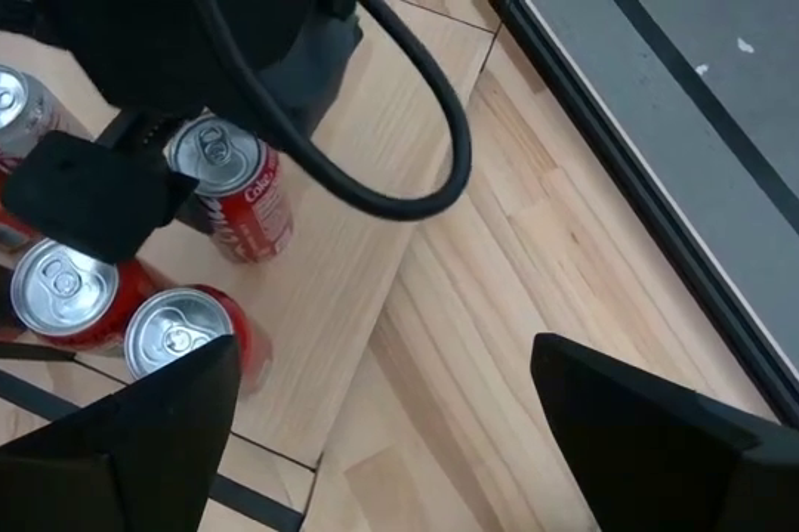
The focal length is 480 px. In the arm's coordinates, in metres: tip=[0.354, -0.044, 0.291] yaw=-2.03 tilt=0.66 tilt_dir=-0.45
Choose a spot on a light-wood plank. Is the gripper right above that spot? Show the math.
Light-wood plank: pixel (358, 257)
Where the gripper would land: (365, 398)
Offset right in the picture ≈ -0.005 m
Offset up in the picture ≈ 0.107 m
Picture right, in the arm's axes = (cos(yaw), sin(yaw)) = (cos(-2.03), sin(-2.03)) = (-0.443, -0.896)
Picture up, in the arm's axes = (-sin(yaw), cos(yaw)) = (0.896, -0.443)
Move = offset right · picture right + offset up · picture up = -0.005 · (-0.443, -0.896) + 0.107 · (0.896, -0.443) = (0.098, -0.043) m
Goal = tip + move = (0.354, -0.044) + (0.098, -0.043) = (0.452, -0.087) m
Length of the move = √(0.098² + (-0.043)²) = 0.107 m
Lined up (within 0.02 m)? 0.107 ≥ 0.02, so no
